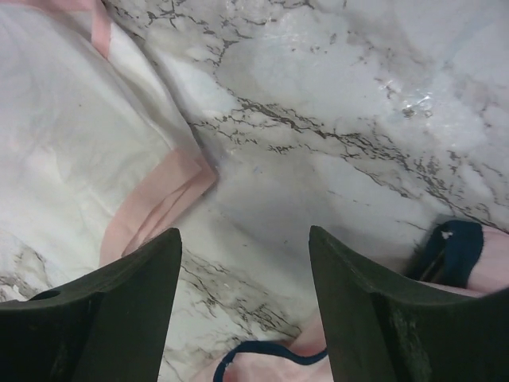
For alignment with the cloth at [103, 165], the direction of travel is left.
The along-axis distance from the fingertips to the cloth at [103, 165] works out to 5 centimeters.
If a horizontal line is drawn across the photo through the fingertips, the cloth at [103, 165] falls above it.
